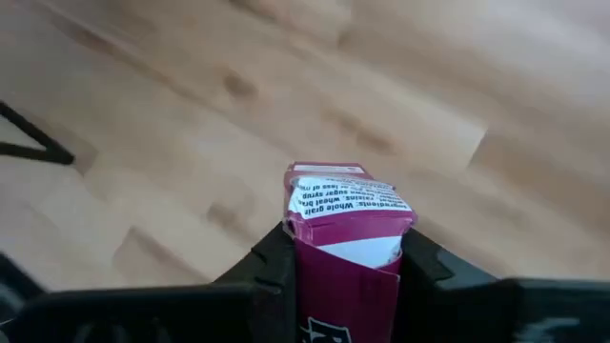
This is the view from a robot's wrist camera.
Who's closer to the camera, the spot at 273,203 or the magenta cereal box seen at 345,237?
magenta cereal box seen at 345,237
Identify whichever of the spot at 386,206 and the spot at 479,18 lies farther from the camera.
spot at 479,18
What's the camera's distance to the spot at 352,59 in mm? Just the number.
269
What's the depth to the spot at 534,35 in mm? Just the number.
247
